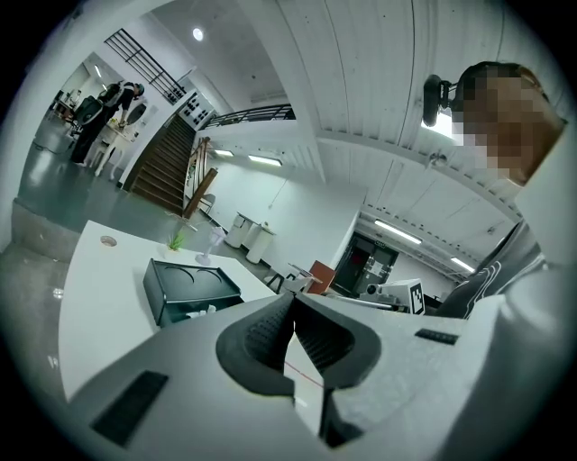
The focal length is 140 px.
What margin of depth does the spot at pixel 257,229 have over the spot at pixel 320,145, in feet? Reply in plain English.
I'd say 3.1 feet.
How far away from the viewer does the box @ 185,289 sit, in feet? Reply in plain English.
0.8 feet, roughly.
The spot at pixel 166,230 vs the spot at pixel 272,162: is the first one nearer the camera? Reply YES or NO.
YES
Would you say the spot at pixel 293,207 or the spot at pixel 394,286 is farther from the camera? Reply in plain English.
the spot at pixel 293,207
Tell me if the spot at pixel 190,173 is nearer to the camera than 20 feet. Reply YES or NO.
YES
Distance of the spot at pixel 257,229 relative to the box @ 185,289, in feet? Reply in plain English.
9.3 feet
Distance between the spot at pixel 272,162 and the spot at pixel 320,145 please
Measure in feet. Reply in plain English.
Around 4.4 feet, point to point.
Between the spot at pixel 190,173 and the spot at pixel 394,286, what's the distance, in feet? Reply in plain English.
I get 14.2 feet.
